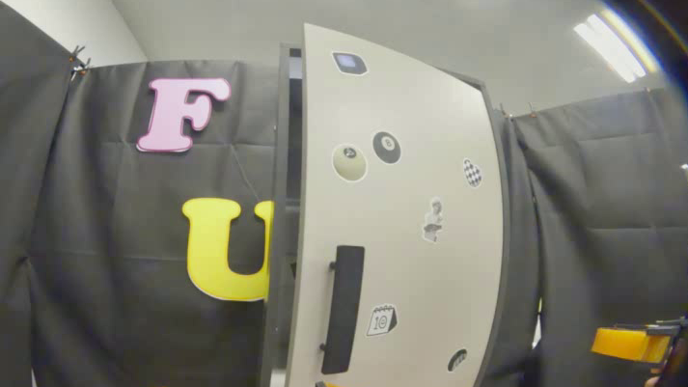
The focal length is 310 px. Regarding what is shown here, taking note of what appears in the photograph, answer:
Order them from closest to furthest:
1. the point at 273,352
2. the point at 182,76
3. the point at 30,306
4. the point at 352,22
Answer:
the point at 273,352 → the point at 30,306 → the point at 182,76 → the point at 352,22

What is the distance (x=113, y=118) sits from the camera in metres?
0.820

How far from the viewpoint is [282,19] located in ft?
7.672

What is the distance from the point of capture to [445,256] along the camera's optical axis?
440mm

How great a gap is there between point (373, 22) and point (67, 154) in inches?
102.26

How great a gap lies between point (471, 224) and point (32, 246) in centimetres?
113.9

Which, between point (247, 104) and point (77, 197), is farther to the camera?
point (247, 104)

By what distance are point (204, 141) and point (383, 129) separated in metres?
0.689

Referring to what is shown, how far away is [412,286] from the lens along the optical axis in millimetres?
410

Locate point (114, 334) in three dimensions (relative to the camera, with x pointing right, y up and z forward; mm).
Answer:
(-633, -453, 608)

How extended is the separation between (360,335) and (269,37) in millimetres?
2916

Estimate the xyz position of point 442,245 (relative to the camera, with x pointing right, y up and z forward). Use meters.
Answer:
(0.151, -0.080, 0.442)

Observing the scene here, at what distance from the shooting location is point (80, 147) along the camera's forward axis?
28.64 inches

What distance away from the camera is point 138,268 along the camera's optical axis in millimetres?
691

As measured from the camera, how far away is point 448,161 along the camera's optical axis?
1.576 ft

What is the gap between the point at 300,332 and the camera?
1.114ft

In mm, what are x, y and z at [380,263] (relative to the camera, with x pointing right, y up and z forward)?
(51, -102, 398)

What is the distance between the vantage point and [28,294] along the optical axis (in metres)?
0.490

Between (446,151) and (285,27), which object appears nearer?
(446,151)

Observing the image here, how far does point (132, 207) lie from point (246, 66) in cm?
77.5

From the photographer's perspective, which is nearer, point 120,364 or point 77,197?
point 120,364

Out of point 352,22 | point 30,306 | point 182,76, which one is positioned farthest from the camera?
point 352,22

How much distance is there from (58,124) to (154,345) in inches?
36.49
